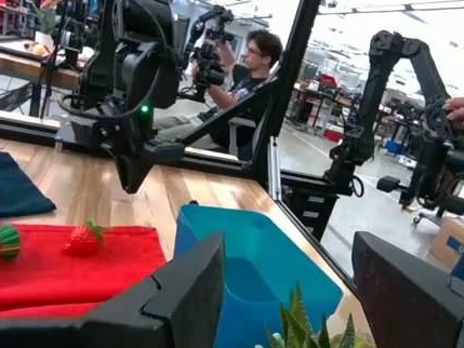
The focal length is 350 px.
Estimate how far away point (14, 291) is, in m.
0.301
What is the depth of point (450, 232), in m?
3.145
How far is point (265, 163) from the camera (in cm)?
82.4
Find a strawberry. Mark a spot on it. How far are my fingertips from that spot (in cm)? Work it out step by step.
Where the fingertips would meet: pixel (296, 250), depth ≈ 11.0 cm
Strawberry: pixel (84, 244), depth ≈ 38.8 cm
Forward = object depth − fingertip depth = 38.8 − 11.0 = 27.8 cm
Right of the fingertips ≈ -20.9 cm
Down from the fingertips ≈ 4.3 cm
Total distance = √(forward² + right² + down²) = √(27.8² + (-20.9)² + 4.3²) = 35.0 cm
